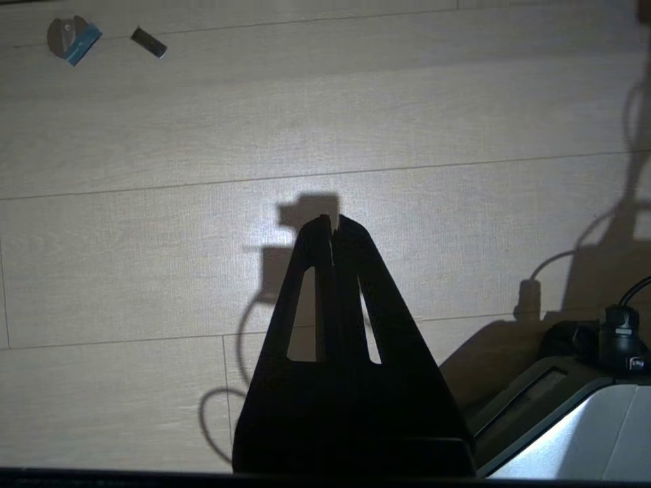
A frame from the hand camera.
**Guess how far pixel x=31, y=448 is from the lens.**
55.7 centimetres from the camera.

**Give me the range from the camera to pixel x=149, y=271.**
About 56.1 centimetres from the camera.

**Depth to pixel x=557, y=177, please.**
Approximately 58.9 centimetres.

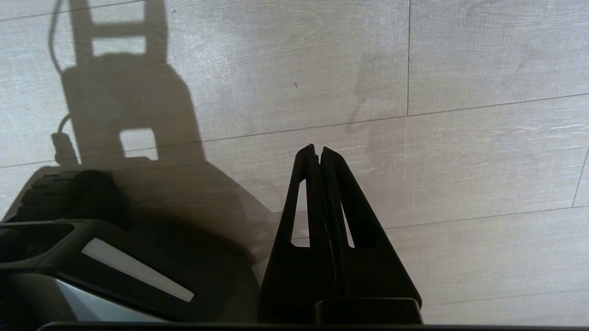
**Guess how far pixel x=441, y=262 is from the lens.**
53.6 centimetres from the camera.

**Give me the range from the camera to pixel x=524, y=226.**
About 50.4 centimetres from the camera.

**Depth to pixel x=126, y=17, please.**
Approximately 37.9 centimetres.

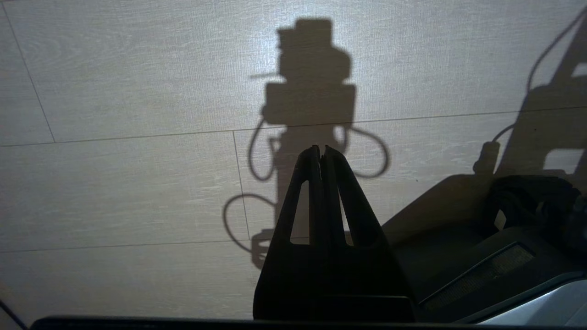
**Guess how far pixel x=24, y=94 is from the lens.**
44.5 centimetres from the camera.

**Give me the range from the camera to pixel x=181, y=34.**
About 41.0 centimetres from the camera.

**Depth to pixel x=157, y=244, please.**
Approximately 53.3 centimetres.

